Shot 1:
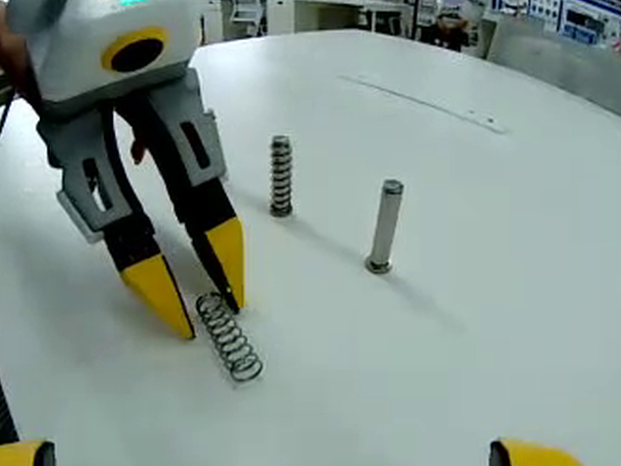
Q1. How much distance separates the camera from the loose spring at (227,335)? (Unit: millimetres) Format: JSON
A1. {"result_mm": 184}

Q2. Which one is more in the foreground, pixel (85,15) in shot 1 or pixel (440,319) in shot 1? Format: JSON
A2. {"result": "pixel (85,15) in shot 1"}

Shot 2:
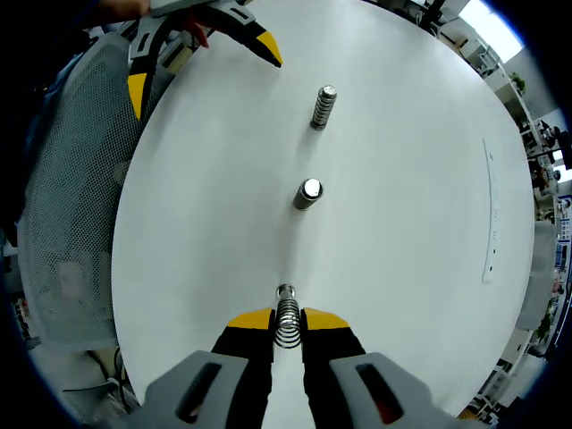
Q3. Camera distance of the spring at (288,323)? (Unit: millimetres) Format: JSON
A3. {"result_mm": 102}

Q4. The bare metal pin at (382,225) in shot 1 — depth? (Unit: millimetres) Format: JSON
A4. {"result_mm": 226}

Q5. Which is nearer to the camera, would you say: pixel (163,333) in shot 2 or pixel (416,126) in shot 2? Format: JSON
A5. {"result": "pixel (163,333) in shot 2"}

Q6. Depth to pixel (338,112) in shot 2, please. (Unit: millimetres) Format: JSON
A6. {"result_mm": 181}

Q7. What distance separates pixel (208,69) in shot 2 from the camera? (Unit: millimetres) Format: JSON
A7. {"result_mm": 177}

